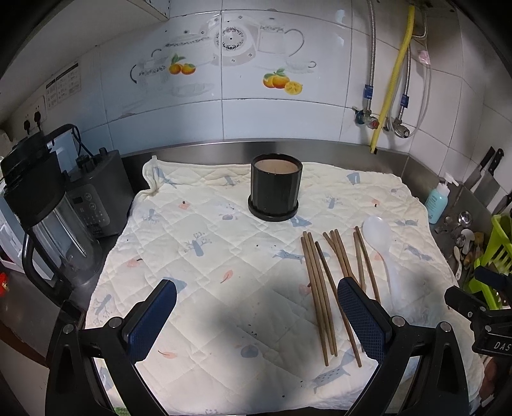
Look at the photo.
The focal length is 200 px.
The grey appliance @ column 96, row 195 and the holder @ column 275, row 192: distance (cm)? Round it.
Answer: 36 centimetres.
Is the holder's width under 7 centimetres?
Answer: No.
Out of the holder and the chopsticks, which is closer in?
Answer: The chopsticks.
